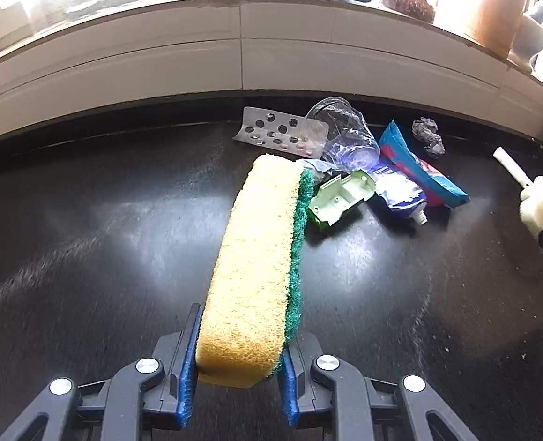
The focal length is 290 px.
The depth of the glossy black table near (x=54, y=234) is 248 mm.
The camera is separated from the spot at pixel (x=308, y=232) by 272 mm.
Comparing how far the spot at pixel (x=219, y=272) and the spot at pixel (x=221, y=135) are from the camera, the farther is the spot at pixel (x=221, y=135).
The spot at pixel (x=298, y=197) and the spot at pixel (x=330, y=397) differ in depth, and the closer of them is the spot at pixel (x=330, y=397).
